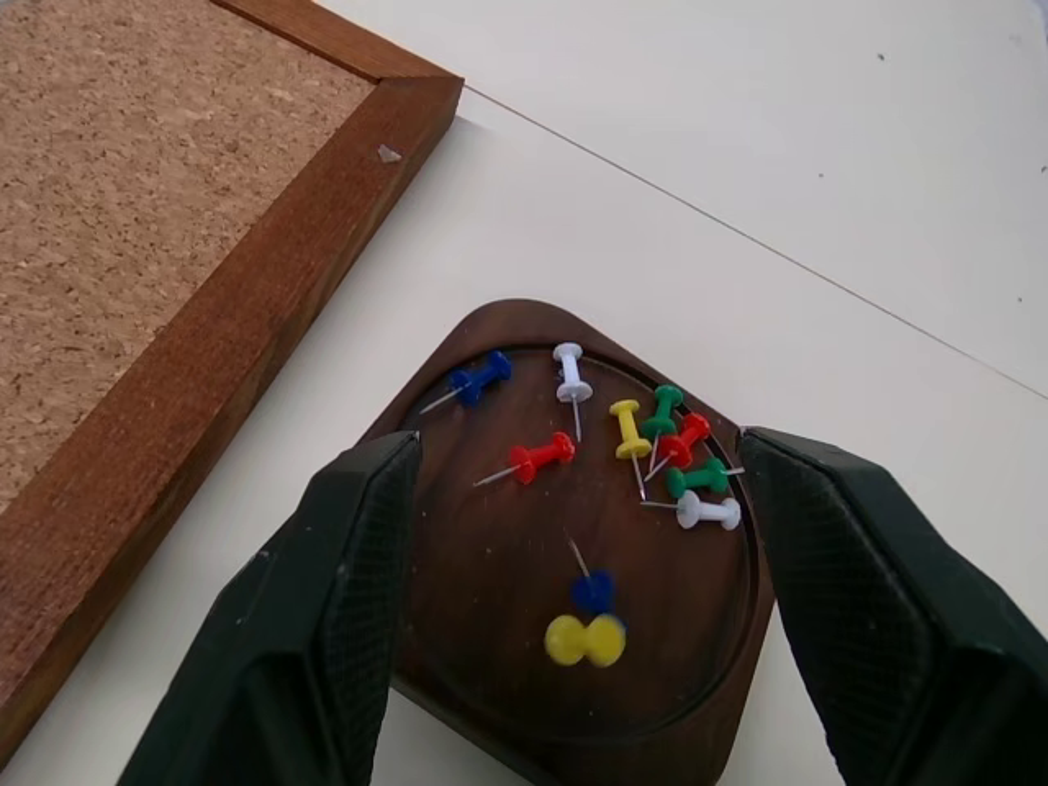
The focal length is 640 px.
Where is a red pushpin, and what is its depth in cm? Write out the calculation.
Location: (526, 459)
Edges: (489, 482), (570, 439)
Size in pixels = √((570 − 489)² + (482 − 439)²) = 92 px
Physical size ≈ 2.1 cm
Distance = focal length × physical size ÷ size in pixels = 640 × 2.1 ÷ 92 = 14.6 cm
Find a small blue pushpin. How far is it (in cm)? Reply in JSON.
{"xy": [467, 383], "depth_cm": 13.9}
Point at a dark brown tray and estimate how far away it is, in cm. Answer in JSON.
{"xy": [652, 719], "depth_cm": 12.5}
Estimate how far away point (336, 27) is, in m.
0.18
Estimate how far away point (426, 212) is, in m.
0.17
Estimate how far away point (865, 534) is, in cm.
6.8
